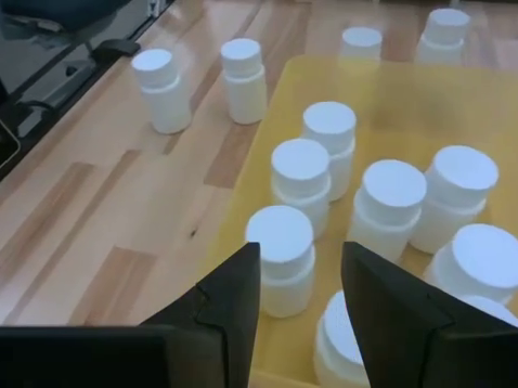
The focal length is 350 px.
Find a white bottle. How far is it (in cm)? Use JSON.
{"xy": [164, 90], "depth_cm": 31.2}
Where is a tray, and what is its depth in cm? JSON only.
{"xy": [429, 107], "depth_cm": 30.7}
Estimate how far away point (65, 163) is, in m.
0.329
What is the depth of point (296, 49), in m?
0.438
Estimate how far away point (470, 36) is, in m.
0.435
